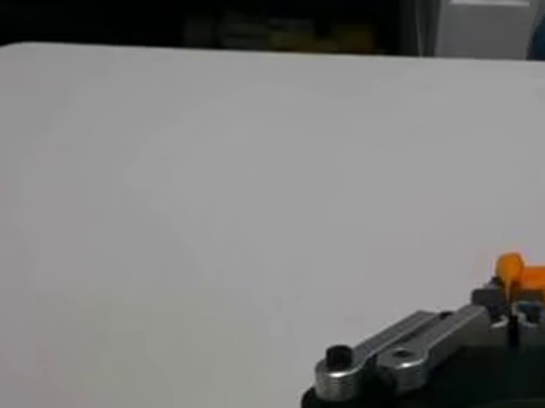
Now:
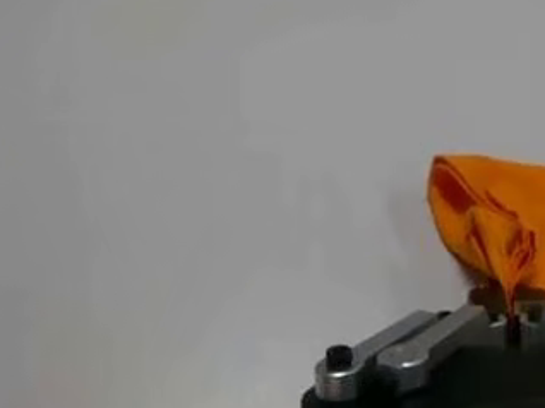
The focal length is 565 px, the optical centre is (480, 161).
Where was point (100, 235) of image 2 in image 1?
out of view
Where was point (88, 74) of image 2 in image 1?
[76, 392]
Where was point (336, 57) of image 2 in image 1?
[352, 320]
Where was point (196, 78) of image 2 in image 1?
[198, 378]
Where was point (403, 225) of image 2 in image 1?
out of view
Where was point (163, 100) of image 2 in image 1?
out of view
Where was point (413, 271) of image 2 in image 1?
out of view
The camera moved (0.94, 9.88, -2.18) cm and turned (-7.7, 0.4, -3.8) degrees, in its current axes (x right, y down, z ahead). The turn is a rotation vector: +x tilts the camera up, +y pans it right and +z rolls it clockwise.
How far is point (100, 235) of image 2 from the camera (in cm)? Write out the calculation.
In image 1: out of view, so can't triangulate
Depth by eye ≈ 21.6 cm
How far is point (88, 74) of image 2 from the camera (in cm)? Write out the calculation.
In image 1: (76, 392)
Lens distortion: small
Corrected for the turn = (76, 392) rotated by (7.7, -0.4, 3.8) degrees = (75, 283)
Shift in y = 283 − 74 = 209 px
Pixels from centre = 283 − 161 = 122 px
Depth = (focal length × move down − pixels from centre × move ahead) ÷ shift = (565 × 9.88 − 122 × (-2.18)) ÷ 209 = (5582.2 − (-265.96)) ÷ 209 = 5848.16 ÷ 209 = 28.0 cm
